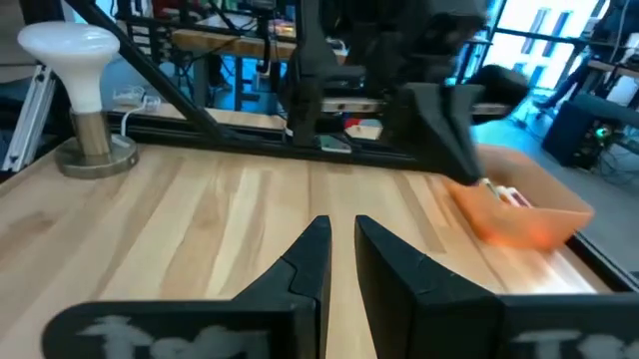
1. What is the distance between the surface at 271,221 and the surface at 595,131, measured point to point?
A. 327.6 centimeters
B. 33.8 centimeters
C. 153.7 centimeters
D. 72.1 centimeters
A.
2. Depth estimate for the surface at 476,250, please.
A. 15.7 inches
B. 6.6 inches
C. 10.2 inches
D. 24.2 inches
A.
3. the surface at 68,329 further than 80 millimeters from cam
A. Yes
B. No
B.
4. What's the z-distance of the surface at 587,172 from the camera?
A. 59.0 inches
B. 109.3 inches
B.
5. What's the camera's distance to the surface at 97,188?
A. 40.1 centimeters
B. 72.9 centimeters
A.
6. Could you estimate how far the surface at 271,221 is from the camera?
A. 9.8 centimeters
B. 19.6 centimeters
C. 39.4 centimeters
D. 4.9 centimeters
C.
